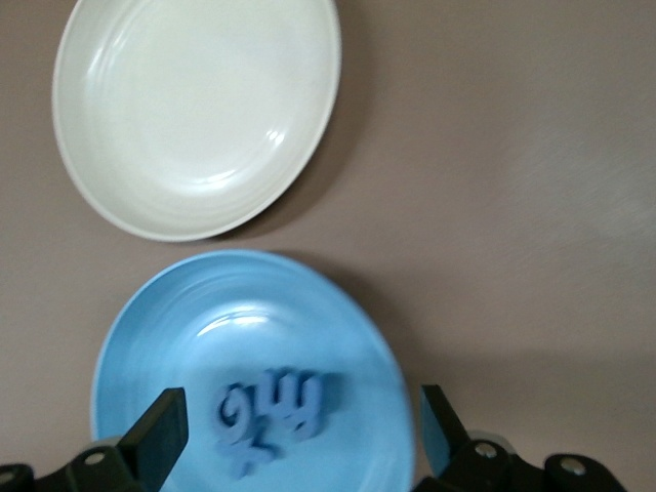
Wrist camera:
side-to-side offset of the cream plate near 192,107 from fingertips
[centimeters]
7.9 centimeters to the left, approximately.

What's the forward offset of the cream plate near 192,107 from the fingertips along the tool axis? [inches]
Still 4.5 inches.

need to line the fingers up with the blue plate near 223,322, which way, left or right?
That's left.

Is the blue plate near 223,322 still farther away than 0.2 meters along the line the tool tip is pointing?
No

